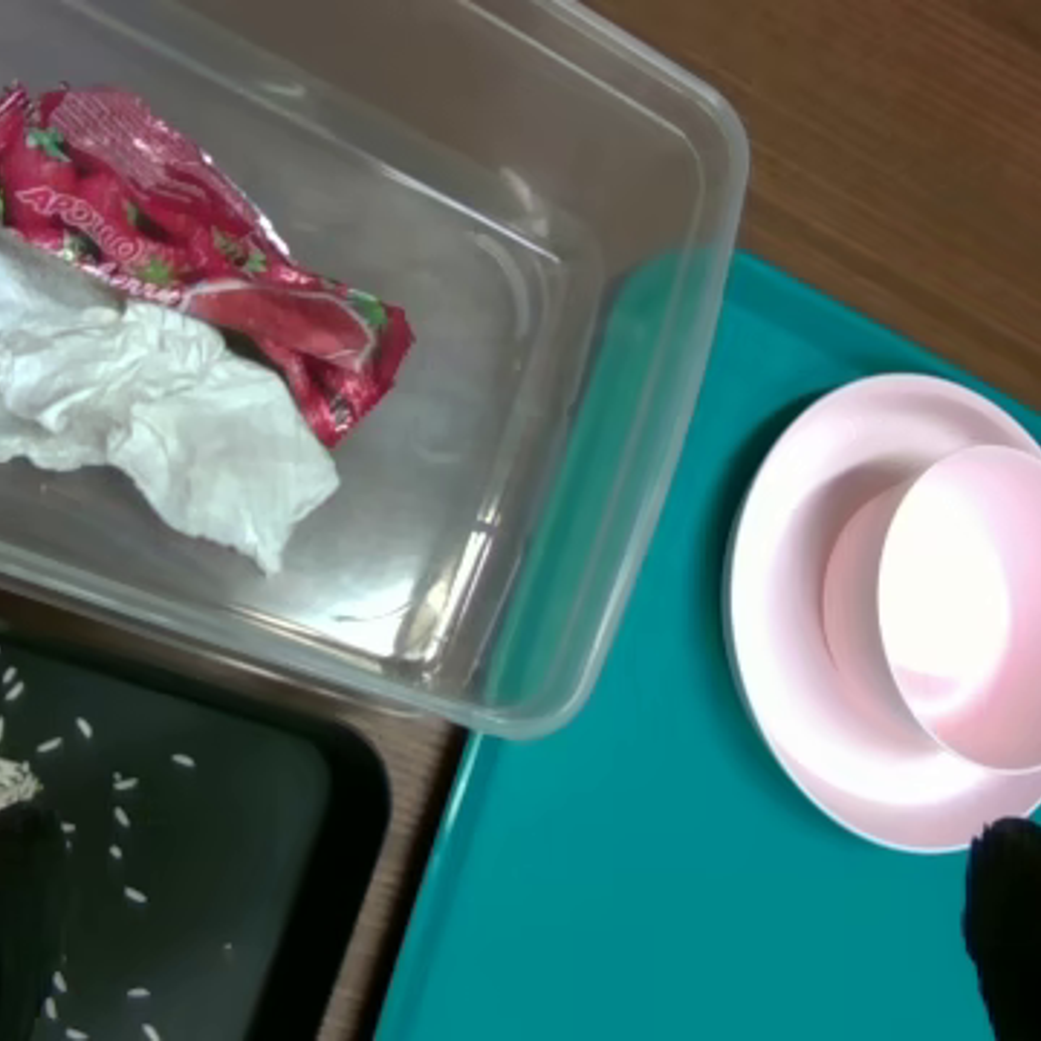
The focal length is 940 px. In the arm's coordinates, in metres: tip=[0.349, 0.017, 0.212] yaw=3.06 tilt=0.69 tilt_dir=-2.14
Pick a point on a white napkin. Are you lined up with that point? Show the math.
White napkin: pixel (93, 380)
Going straight down, the gripper lands at: (267, 720)
Gap right in the picture ≈ -0.055 m
Gap up in the picture ≈ 0.095 m
Picture right, in the arm's axes = (cos(yaw), sin(yaw)) = (cos(3.06), sin(3.06)) = (-0.997, 0.082)
Picture up, in the arm's axes = (-sin(yaw), cos(yaw)) = (-0.082, -0.997)
Move = gap right × picture right + gap up × picture up = -0.055 × (-0.997, 0.082) + 0.095 × (-0.082, -0.997) = (0.047, -0.099) m
Goal = tip + move = (0.349, 0.017) + (0.047, -0.099) = (0.396, -0.082) m
Distance to move = √(0.047² + (-0.099)²) = 0.110 m
Lined up (within 0.02 m)? 0.110 ≥ 0.02, so no
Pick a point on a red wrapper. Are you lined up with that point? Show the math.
Red wrapper: pixel (62, 160)
Going straight down, the gripper lands at: (267, 720)
Gap right in the picture ≈ -0.068 m
Gap up in the picture ≈ 0.152 m
Picture right, in the arm's axes = (cos(yaw), sin(yaw)) = (cos(3.06), sin(3.06)) = (-0.997, 0.082)
Picture up, in the arm's axes = (-sin(yaw), cos(yaw)) = (-0.082, -0.997)
Move = gap right × picture right + gap up × picture up = -0.068 × (-0.997, 0.082) + 0.152 × (-0.082, -0.997) = (0.055, -0.157) m
Goal = tip + move = (0.349, 0.017) + (0.055, -0.157) = (0.404, -0.140) m
Distance to move = √(0.055² + (-0.157)²) = 0.166 m
Lined up (within 0.02 m)? 0.166 ≥ 0.02, so no
